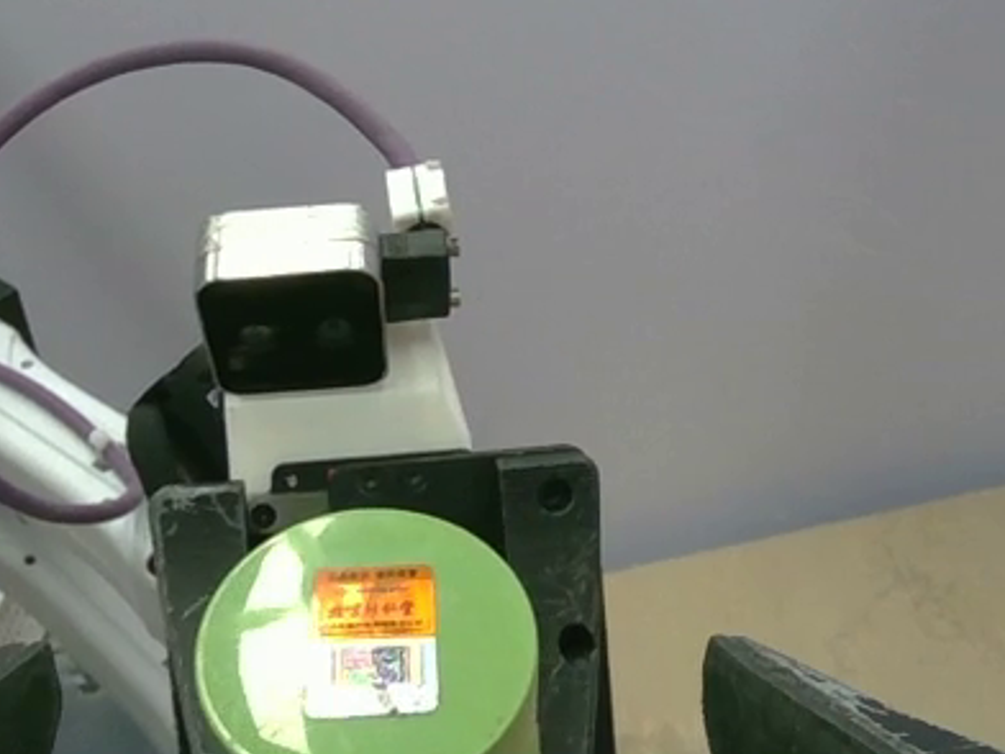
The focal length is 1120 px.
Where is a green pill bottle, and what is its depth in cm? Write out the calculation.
Location: (365, 647)
Edges: (211, 733), (537, 733)
Apparent span = 537 − 211 = 326 px
Actual span ≈ 4.3 cm
Depth = focal length × actual span / apparent span = 1120 × 4.3 / 326 = 14.8 cm
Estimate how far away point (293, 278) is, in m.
0.241
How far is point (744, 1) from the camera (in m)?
0.635
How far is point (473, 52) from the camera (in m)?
0.664
